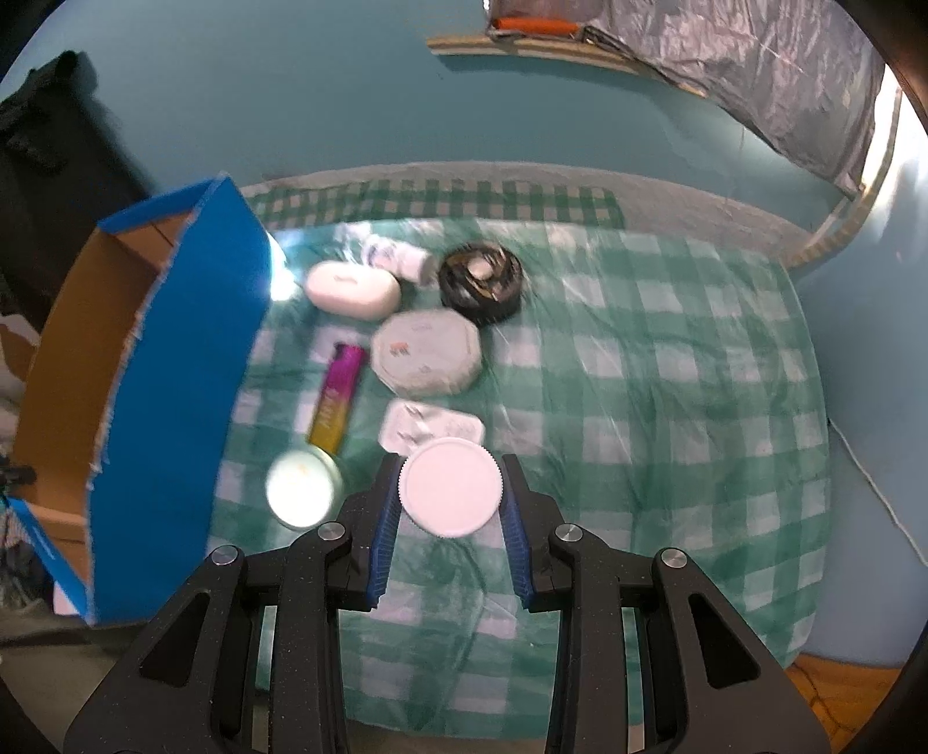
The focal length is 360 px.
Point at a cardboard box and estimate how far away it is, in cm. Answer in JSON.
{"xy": [156, 318], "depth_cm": 15.0}
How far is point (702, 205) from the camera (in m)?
0.680
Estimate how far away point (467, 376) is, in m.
0.218
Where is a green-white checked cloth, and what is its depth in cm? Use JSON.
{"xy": [652, 388], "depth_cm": 21.7}
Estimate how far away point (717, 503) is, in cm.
18.1
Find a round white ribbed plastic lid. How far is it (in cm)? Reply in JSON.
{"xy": [449, 482], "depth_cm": 9.6}
